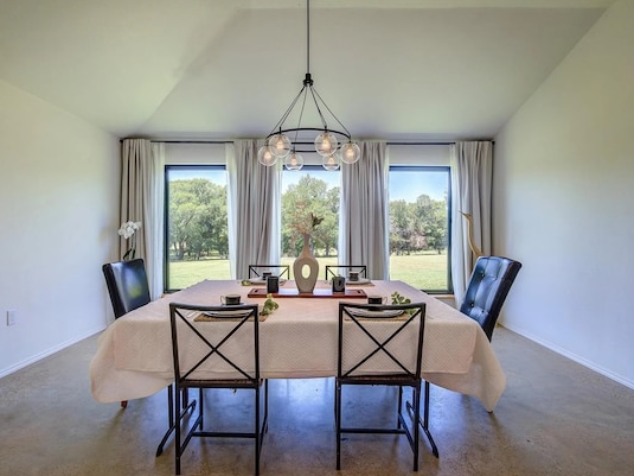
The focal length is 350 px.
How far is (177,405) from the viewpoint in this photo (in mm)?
1877

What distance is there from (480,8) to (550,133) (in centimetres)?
157

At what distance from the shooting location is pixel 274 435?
2142mm

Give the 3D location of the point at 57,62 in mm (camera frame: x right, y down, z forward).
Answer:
(-2180, -1472, 2824)

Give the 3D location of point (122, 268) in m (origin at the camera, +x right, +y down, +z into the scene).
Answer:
(-1.40, 0.22, 2.45)

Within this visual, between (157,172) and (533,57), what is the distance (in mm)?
4431

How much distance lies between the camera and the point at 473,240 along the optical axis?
15.1ft

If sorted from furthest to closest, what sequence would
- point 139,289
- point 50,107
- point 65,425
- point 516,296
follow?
1. point 516,296
2. point 50,107
3. point 139,289
4. point 65,425

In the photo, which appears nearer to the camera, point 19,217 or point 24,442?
point 24,442

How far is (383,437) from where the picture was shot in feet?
7.00

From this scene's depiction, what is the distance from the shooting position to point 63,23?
8.18ft

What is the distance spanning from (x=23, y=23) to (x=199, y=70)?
1.42 meters

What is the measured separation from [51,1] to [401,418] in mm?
3637

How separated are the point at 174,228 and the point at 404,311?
3.75 metres

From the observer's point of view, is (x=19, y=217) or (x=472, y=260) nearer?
(x=19, y=217)

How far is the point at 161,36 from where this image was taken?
2.90m

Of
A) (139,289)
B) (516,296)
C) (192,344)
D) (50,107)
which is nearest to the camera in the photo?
(192,344)

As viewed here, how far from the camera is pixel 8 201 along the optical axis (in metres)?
2.88

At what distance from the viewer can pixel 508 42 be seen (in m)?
3.27

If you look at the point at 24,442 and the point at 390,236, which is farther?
the point at 390,236

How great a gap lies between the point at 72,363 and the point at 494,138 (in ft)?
17.8

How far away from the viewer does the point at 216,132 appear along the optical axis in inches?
174

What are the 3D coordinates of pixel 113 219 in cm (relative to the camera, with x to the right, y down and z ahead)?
(-260, -24, 434)
